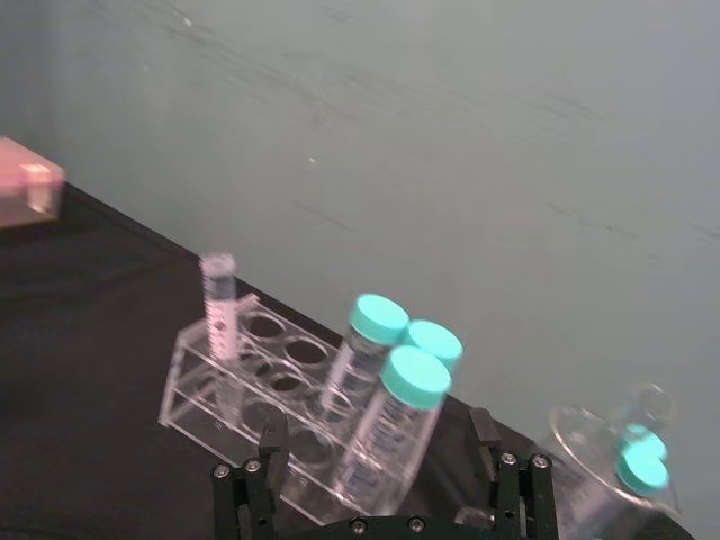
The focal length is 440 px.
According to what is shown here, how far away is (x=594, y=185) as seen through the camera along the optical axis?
24.89 inches

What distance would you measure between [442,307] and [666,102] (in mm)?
438

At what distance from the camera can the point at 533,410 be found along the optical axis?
2.572ft

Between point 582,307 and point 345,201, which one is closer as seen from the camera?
point 582,307

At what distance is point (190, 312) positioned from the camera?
0.404 m

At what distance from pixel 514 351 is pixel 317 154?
0.486 m

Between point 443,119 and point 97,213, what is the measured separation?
0.498 meters

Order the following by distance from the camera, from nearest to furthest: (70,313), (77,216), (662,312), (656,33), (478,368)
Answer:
(70,313), (77,216), (656,33), (662,312), (478,368)

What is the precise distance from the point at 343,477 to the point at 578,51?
0.617m

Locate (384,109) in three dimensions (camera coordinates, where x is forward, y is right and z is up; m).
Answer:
(0.718, 0.042, 0.262)

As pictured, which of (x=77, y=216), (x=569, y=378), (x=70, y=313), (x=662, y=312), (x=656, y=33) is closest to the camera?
(x=70, y=313)

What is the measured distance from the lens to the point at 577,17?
583 mm

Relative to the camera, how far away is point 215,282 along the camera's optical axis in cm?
24.9

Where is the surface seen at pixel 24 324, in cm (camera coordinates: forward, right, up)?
(32.2, -24.5, -3.9)

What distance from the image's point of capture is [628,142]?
23.69 inches

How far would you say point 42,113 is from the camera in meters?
0.966

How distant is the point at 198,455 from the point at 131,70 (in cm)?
83.4

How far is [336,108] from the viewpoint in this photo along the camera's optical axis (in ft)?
2.447

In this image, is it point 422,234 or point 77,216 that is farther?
point 422,234

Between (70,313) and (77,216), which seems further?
(77,216)

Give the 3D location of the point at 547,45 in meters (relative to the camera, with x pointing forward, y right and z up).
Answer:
(0.605, 0.260, 0.311)

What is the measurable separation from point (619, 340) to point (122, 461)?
27.19 inches

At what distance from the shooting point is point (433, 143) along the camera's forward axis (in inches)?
27.76
